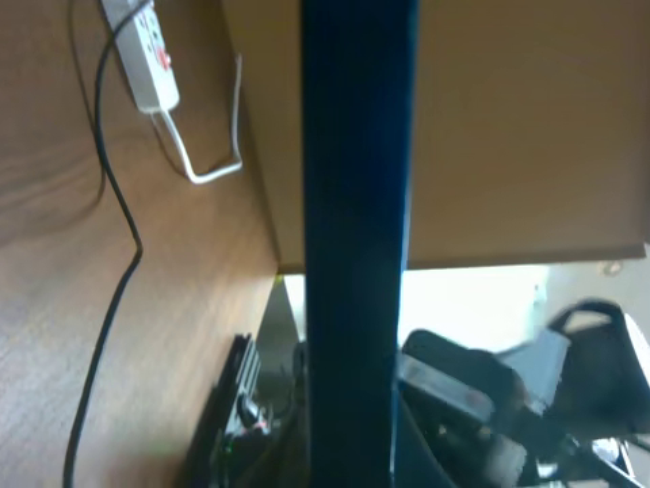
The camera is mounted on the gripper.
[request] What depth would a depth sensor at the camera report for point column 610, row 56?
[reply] Roughly 27.7 inches
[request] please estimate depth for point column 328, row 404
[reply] Roughly 2.6 inches
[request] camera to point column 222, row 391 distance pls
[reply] Roughly 23.0 inches
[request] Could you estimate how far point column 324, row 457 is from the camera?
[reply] Roughly 2.7 inches
